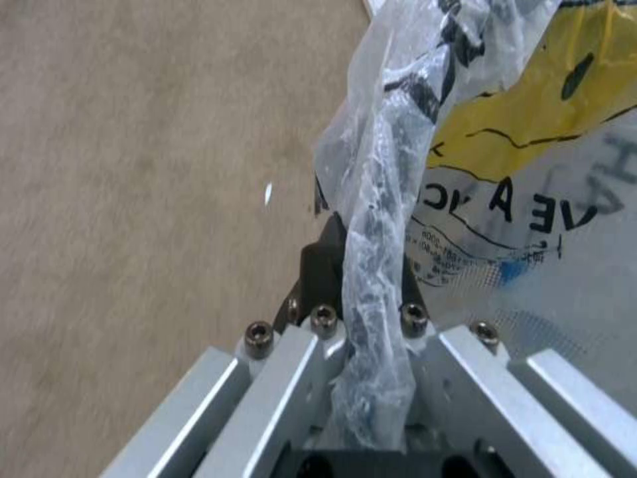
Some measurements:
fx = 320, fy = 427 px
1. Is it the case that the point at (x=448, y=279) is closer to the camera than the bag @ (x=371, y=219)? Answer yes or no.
No.
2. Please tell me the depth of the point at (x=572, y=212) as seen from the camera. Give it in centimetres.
17.7
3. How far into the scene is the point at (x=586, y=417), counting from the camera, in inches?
2.6
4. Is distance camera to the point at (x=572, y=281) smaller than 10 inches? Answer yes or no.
Yes.
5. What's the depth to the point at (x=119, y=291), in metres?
0.407
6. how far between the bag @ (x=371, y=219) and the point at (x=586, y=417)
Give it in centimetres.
6.2
